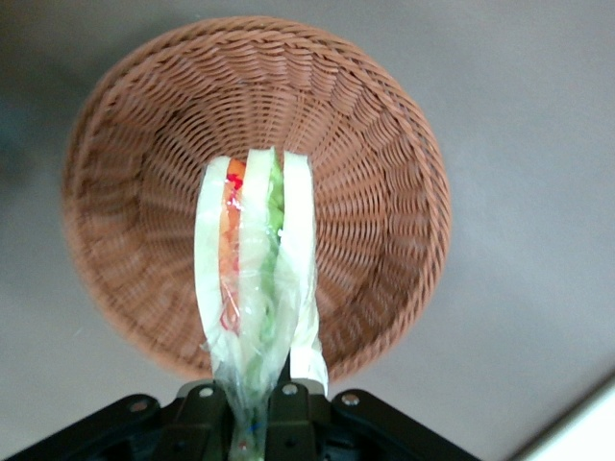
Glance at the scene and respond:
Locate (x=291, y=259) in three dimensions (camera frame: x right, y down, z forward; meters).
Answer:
(-0.007, 0.009, 0.145)

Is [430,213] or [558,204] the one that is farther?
[558,204]

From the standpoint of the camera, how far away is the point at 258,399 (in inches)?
4.80

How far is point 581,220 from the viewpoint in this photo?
0.330m

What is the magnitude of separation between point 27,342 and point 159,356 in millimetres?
175

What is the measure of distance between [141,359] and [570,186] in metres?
0.439

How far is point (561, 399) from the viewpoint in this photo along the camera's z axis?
0.388 metres

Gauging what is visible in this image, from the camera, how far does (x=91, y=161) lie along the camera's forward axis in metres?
0.276

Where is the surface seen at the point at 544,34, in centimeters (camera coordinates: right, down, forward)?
(18.1, -15.6, 28.6)

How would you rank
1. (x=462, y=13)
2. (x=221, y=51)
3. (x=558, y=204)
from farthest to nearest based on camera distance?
(x=558, y=204), (x=462, y=13), (x=221, y=51)

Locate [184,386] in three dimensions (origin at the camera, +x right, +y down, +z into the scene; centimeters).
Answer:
(-4.1, 4.9, 12.0)

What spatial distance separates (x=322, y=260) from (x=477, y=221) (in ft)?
0.468

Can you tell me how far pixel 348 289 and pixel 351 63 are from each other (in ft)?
0.614

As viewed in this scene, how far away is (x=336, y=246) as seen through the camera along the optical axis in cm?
32.1

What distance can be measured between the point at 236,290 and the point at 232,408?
39mm

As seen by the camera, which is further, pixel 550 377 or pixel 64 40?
pixel 550 377

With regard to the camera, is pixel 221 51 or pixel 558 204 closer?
pixel 221 51

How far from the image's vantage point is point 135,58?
0.809 feet

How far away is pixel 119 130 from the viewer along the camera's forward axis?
27.8 cm

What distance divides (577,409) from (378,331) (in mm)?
261

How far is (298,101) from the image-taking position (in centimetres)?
29.1

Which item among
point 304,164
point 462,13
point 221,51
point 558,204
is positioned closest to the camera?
point 304,164

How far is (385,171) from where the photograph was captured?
0.308 metres
